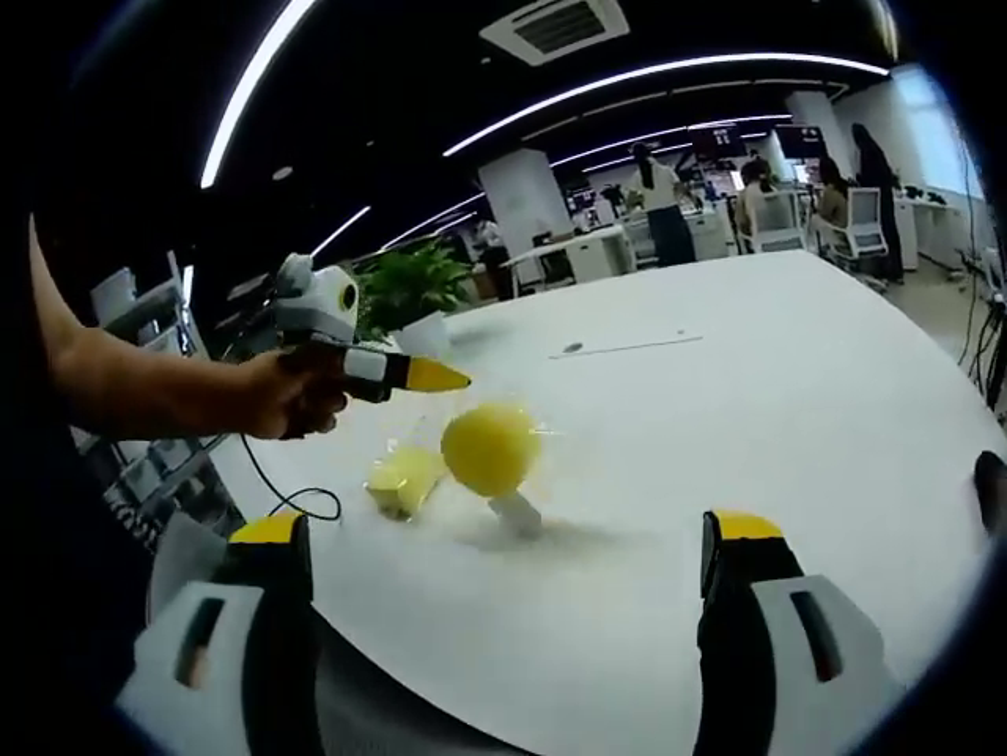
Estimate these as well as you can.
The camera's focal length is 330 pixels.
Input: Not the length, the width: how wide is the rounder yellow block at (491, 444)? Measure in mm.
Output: About 73 millimeters.
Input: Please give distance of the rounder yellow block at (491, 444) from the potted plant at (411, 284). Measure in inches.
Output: About 26.8 inches.
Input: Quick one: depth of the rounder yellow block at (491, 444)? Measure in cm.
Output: About 24.4 centimeters.
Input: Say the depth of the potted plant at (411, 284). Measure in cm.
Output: About 81.6 centimeters.
